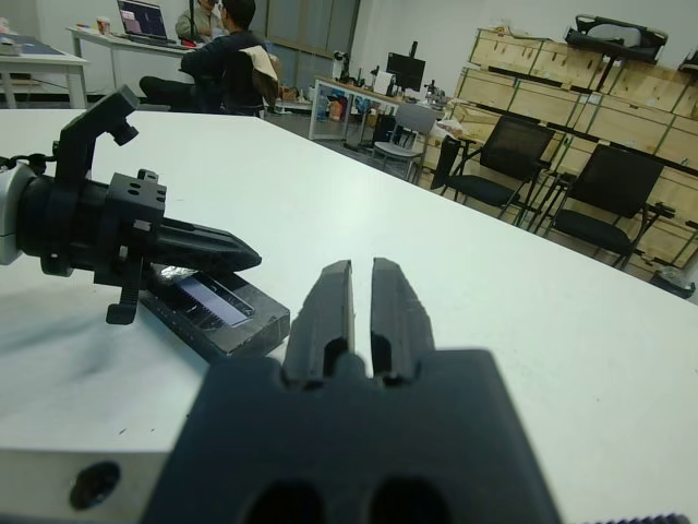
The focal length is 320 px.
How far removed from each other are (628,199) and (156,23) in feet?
11.098

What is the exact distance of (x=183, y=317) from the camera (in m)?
0.216

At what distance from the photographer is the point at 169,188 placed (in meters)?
0.421

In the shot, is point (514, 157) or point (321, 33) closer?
point (514, 157)

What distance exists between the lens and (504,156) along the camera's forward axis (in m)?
2.284

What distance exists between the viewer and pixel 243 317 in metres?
0.225

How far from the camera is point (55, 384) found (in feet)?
0.588

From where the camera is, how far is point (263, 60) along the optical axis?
1913 millimetres

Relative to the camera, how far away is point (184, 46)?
8.162 feet

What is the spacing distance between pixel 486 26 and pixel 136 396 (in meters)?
3.250

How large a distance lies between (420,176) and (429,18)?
7.720 feet

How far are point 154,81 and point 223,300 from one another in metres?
2.741

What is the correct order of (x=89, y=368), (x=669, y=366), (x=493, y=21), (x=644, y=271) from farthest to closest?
(x=493, y=21) → (x=644, y=271) → (x=669, y=366) → (x=89, y=368)

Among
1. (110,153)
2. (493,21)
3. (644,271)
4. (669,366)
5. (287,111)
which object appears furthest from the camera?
(287,111)

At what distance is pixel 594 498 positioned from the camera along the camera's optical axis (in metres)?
0.194

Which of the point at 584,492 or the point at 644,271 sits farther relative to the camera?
the point at 644,271

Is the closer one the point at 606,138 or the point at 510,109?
the point at 606,138

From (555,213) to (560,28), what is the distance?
128.8 cm

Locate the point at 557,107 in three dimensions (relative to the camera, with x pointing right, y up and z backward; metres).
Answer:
(1.388, 1.212, -2.254)

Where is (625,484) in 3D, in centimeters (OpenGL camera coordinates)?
(17.4, -13.3, -20.6)

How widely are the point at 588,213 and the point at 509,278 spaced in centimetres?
215.8

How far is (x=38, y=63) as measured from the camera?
1013 mm

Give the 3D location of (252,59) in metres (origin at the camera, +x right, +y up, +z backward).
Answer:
(-0.633, 1.302, -1.900)
